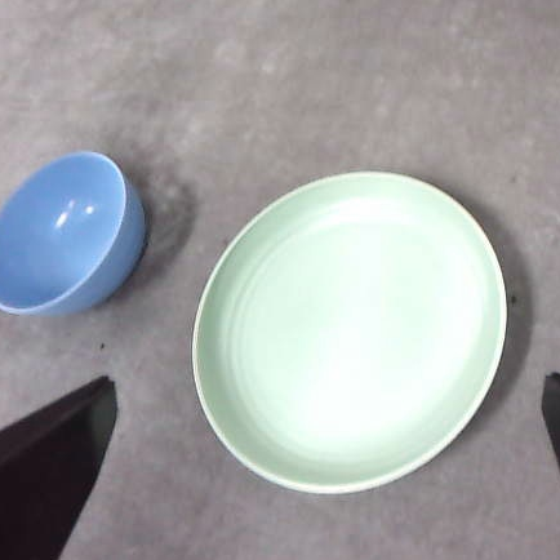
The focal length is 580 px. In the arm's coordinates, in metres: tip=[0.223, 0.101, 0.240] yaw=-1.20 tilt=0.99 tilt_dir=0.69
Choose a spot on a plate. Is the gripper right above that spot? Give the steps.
Plate: at (350, 329)
Spot straight below the gripper: (512, 519)
Error right in the image ≈ -0.079 m
Error up in the image ≈ 0.110 m
Image right, in the arm's axes = (cos(yaw), sin(yaw)) = (cos(-1.20), sin(-1.20)) = (0.362, -0.932)
Image up, in the arm's axes = (-sin(yaw), cos(yaw)) = (0.932, 0.362)
Move = error right × image right + error up × image up = -0.079 × (0.362, -0.932) + 0.110 × (0.932, 0.362) = (0.074, 0.113) m
New position = tip + move = (0.223, 0.101) + (0.074, 0.113) = (0.297, 0.214) m
Length of the move = √(0.074² + 0.113²) = 0.135 m
Lined up (within 0.02 m)? 0.135 ≥ 0.02, so no
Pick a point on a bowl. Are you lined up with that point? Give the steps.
Bowl: at (61, 234)
Spot straight below the gripper: (512, 519)
Error right in the image ≈ -0.329 m
Error up in the image ≈ 0.231 m
Image right, in the arm's axes = (cos(yaw), sin(yaw)) = (cos(-1.20), sin(-1.20)) = (0.362, -0.932)
Image up, in the arm's axes = (-sin(yaw), cos(yaw)) = (0.932, 0.362)
Move = error right × image right + error up × image up = -0.329 × (0.362, -0.932) + 0.231 × (0.932, 0.362) = (0.096, 0.390) m
New position = tip + move = (0.223, 0.101) + (0.096, 0.390) = (0.319, 0.491) m
Length of the move = √(0.096² + 0.390²) = 0.402 m
Lined up (within 0.02 m)? 0.402 ≥ 0.02, so no
